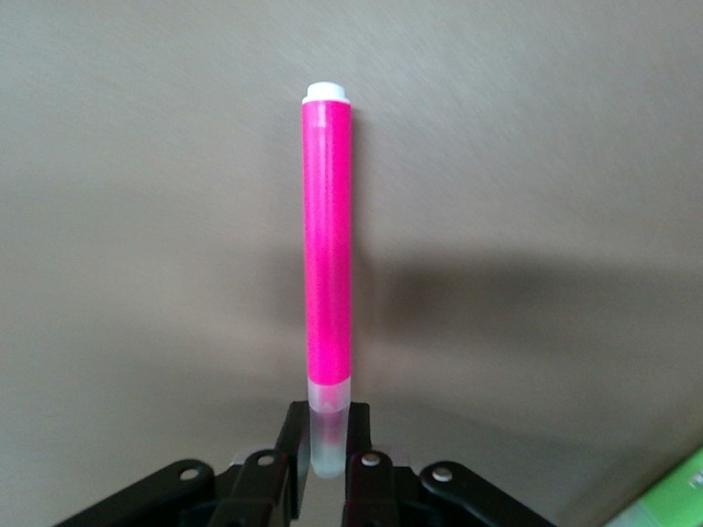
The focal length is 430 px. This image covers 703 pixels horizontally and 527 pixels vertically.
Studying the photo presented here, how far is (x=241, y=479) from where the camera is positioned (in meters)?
0.11

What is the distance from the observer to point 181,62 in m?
0.15

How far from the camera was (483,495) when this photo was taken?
10.1 cm

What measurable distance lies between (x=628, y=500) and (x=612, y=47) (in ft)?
0.52

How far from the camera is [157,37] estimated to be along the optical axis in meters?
0.15

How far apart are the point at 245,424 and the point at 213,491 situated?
0.220 feet

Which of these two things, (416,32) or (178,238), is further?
(178,238)

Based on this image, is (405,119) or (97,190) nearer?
(405,119)

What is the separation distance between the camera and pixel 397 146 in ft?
0.47

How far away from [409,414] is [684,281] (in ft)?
0.34

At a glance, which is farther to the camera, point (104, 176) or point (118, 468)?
point (118, 468)

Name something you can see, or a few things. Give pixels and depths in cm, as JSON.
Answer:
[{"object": "pink marker", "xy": [327, 242], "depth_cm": 13.0}]

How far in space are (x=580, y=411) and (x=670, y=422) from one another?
3.0cm

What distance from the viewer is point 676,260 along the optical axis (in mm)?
137

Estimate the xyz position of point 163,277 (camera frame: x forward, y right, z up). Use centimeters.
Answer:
(16.9, -7.7, -0.4)

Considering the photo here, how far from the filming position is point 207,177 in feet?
0.52

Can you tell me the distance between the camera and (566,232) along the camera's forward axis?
14.1 cm

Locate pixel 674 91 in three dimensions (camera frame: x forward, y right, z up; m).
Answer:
(0.128, 0.097, 0.053)
